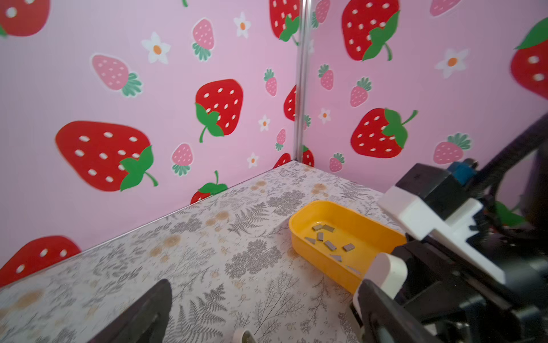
In this image, the depth of the yellow tray at (320, 260) is roughly 38.6 cm.
In this image, the depth of the staples at (328, 245) is roughly 45.9 cm.
In this image, the depth of pixel (296, 35) is roughly 74.7 cm.
In this image, the depth of pixel (139, 282) is roughly 39.8 cm.
In this image, the depth of pixel (262, 211) is roughly 59.2 cm.
In this image, the depth of pixel (456, 77) is roughly 49.2 cm.
